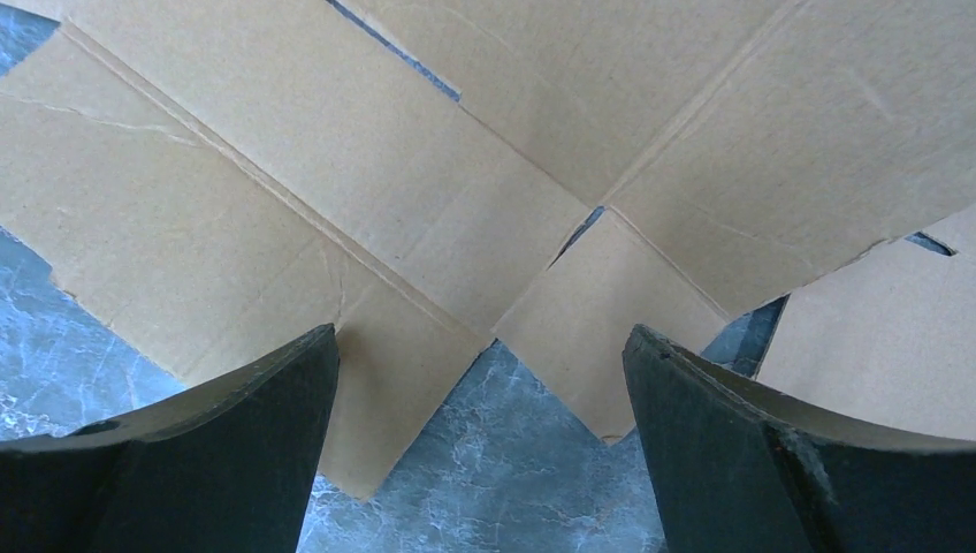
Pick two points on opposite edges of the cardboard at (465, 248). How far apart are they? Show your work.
True span ≈ 24.8 cm
Opposite edges: (36, 248), (870, 248)
Apparent span = 870 - 36 = 834 px
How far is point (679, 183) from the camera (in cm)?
14.6
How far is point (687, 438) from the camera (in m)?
0.102
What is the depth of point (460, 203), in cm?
17.1
